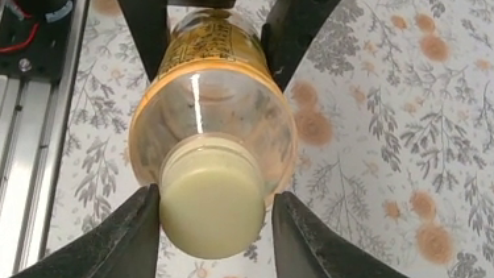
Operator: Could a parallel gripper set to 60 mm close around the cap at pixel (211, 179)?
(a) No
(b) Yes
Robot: b
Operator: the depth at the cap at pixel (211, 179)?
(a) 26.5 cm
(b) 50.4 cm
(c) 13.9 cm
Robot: c
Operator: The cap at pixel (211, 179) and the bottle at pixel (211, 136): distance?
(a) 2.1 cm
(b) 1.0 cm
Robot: a
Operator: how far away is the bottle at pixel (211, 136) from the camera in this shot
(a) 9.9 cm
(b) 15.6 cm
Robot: b
